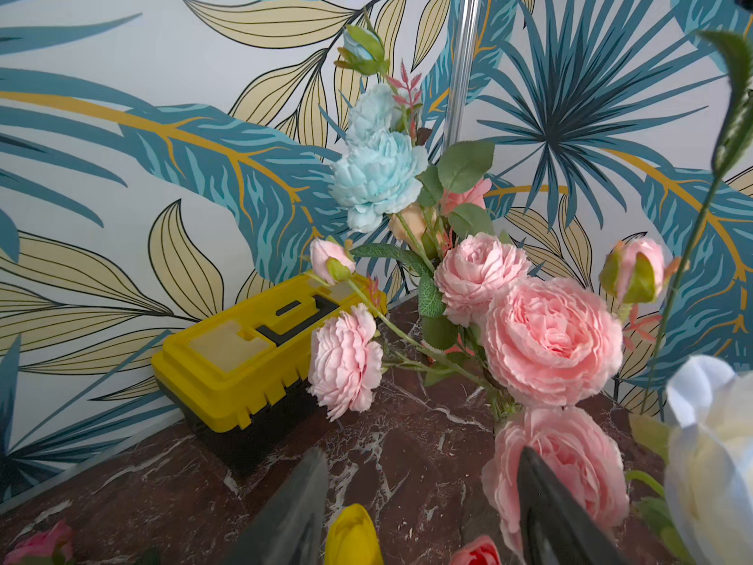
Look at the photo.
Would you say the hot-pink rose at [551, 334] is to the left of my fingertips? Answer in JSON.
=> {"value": false}
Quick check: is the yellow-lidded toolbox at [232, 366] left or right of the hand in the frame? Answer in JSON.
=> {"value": "left"}
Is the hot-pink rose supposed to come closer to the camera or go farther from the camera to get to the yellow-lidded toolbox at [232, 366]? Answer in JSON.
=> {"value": "farther"}
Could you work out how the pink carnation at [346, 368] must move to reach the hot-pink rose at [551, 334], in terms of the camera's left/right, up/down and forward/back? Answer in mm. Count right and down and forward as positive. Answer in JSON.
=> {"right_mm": 115, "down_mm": -28, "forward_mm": -46}
